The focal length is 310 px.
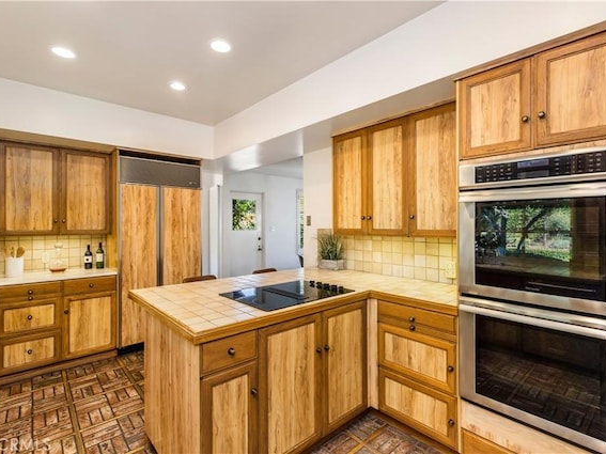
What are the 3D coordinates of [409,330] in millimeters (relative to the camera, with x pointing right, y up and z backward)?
(710, -691, -2061)

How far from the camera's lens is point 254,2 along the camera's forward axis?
5.87 feet

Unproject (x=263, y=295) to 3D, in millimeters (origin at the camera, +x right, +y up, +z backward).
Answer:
(-271, -466, -2077)

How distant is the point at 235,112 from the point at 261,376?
9.44 ft

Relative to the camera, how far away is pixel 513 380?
1.62 m

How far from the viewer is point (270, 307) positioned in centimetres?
179

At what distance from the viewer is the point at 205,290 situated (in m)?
2.21

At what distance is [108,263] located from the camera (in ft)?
12.1

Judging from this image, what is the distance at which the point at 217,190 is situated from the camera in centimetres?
463

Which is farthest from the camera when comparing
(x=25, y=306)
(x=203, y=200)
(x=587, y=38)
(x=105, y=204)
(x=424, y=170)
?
(x=203, y=200)

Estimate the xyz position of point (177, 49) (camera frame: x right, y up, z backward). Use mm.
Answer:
(-928, 1313, -2243)

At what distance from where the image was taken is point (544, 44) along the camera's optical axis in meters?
1.47

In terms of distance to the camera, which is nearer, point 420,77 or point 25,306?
point 420,77

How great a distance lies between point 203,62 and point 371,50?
51.3 inches

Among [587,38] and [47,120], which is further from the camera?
[47,120]

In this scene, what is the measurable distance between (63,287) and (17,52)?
209cm

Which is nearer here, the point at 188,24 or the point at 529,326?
the point at 529,326

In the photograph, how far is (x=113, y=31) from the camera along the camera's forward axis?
2027 mm

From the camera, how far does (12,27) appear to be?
1974mm

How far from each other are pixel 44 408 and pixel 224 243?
4117 millimetres

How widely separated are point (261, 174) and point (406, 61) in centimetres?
506

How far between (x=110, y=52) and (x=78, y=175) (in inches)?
66.2

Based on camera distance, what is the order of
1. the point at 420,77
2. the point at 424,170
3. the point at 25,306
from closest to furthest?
1. the point at 420,77
2. the point at 424,170
3. the point at 25,306
